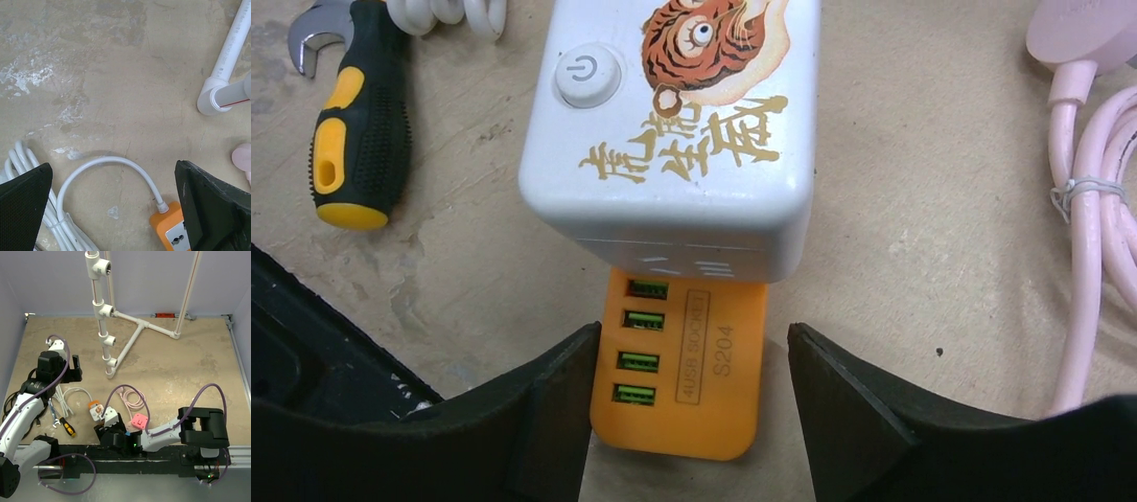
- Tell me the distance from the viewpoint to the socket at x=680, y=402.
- About 127 mm
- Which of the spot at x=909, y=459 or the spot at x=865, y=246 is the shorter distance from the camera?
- The spot at x=909, y=459
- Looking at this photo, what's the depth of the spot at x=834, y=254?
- About 168 mm
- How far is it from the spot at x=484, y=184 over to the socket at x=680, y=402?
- About 122 mm
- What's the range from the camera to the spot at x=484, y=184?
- About 184 mm
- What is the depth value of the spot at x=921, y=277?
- About 164 mm
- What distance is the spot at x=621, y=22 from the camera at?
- About 86 mm
